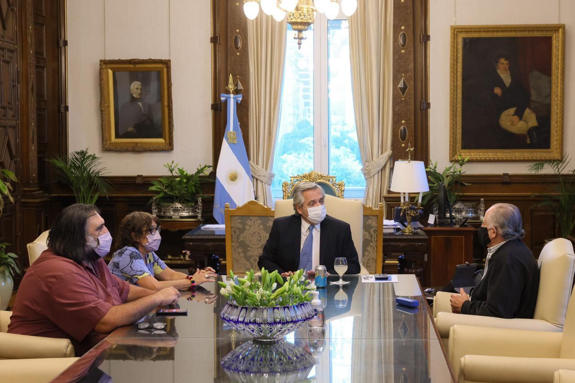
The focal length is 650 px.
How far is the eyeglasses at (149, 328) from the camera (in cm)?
289.6
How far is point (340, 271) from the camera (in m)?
3.697
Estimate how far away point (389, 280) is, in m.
3.967
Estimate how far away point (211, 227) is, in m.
6.117
